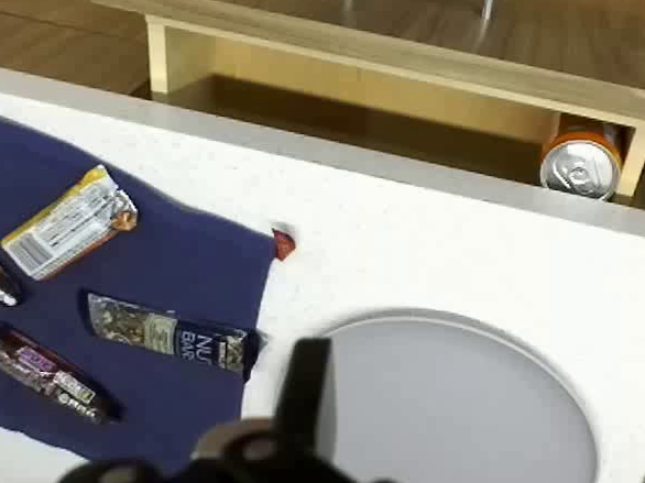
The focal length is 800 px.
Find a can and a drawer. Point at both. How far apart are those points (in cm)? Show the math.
Can: at (580, 166), depth ≈ 55.5 cm
Drawer: at (42, 48), depth ≈ 70.2 cm
Difference across the image ≈ 45.4 cm
Depth difference = 70.2 - 55.5 = 14.7 cm
Straight-line distance = sqrt(difference across the image^2 + depth difference^2) = sqrt(45.4^2 + 14.7^2) = 47.7 cm
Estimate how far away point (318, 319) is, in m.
0.617
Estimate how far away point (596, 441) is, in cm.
60.9
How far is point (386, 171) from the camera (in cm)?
54.5
